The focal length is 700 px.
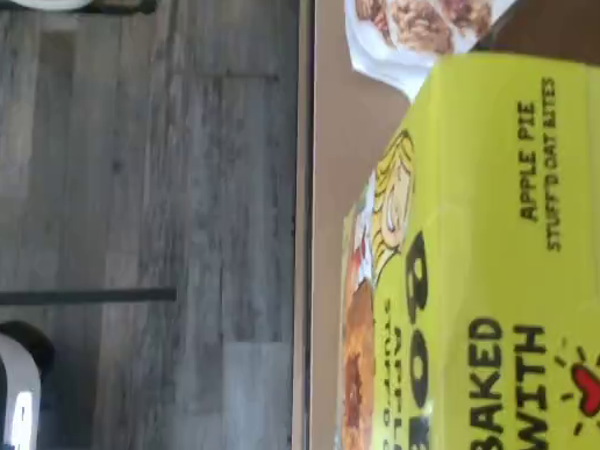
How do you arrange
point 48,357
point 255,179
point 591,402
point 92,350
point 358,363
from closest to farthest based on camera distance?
point 591,402 → point 358,363 → point 48,357 → point 92,350 → point 255,179

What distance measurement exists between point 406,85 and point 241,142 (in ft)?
2.572

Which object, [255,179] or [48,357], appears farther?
[255,179]

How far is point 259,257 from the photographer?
3.406 ft

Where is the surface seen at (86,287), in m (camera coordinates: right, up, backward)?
(-0.305, -0.090, -1.021)

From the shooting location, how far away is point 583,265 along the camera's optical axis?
149mm

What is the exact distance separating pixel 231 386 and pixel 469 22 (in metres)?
0.808

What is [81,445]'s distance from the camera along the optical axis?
963 millimetres

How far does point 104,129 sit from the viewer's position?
1087 millimetres

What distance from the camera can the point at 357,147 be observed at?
0.319 metres

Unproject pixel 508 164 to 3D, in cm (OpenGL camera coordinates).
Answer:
(4.7, 1.3, -15.5)

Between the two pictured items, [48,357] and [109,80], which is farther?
[109,80]

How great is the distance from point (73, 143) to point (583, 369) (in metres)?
1.029

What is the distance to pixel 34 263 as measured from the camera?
102.9cm

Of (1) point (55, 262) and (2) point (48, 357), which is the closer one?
(2) point (48, 357)

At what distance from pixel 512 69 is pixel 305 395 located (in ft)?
0.618

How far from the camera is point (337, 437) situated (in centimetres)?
26.8

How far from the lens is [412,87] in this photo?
316mm

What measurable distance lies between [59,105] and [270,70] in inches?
12.80

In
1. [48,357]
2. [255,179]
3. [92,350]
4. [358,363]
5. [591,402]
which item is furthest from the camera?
[255,179]

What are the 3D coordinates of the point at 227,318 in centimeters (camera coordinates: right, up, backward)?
(-10.5, -13.4, -101.3)

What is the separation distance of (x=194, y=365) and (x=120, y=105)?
1.363 feet

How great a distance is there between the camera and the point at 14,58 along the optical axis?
1.117m
